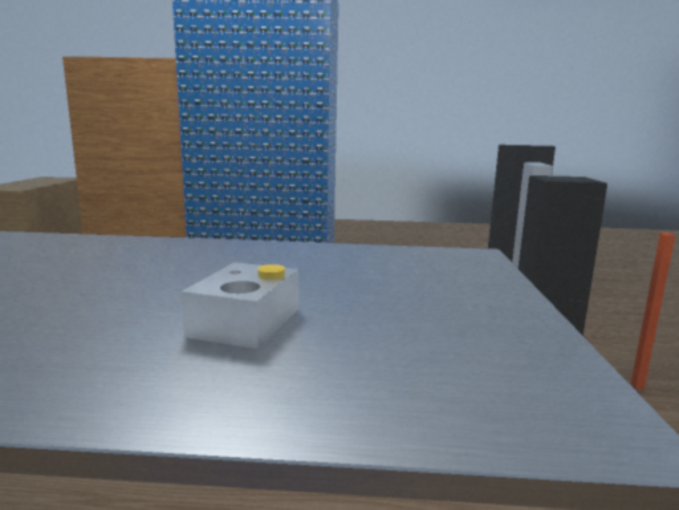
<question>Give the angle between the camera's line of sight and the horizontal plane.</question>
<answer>15 degrees</answer>
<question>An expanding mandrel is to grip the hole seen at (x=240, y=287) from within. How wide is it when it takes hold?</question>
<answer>50 millimetres</answer>
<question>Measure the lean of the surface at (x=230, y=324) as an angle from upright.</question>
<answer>0 degrees</answer>
